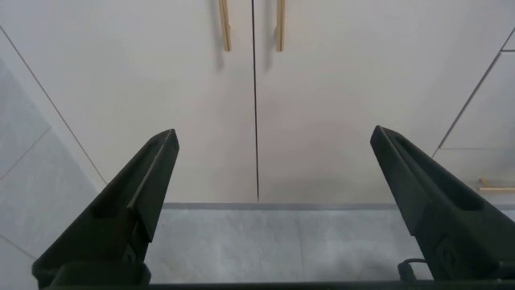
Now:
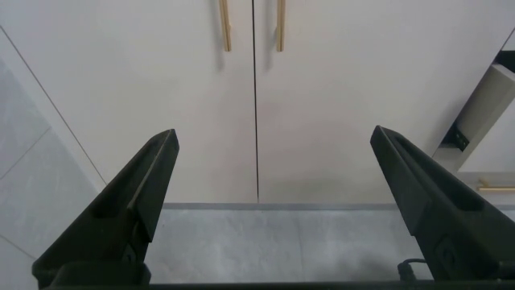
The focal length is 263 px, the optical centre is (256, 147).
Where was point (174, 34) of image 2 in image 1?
[173, 34]
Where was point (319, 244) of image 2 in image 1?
[319, 244]
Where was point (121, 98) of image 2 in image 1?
[121, 99]
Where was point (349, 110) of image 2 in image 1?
[349, 111]
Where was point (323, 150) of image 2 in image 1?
[323, 150]
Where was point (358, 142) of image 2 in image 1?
[359, 143]
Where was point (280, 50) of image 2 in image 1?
[280, 50]
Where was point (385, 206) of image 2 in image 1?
[385, 206]
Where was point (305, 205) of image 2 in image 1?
[305, 205]
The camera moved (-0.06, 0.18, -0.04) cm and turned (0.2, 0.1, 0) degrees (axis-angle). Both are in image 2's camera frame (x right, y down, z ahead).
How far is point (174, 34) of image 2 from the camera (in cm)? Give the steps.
Same point in image 1: (173, 34)
Lens distortion: small
Without the rotation = (173, 34) rotated by (-0.2, -0.1, 0) degrees = (173, 35)
Parallax in x = 173 - 174 = -1 px, too small to triangulate
Depth by eye: about 35.4 cm
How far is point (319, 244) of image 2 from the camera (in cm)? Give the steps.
Same point in image 1: (319, 244)
Lens distortion: small
Without the rotation = (319, 244) rotated by (-0.2, -0.1, 0) degrees = (319, 245)
Parallax in y = 245 - 244 = 1 px, too small to triangulate
Depth by eye: about 67.4 cm
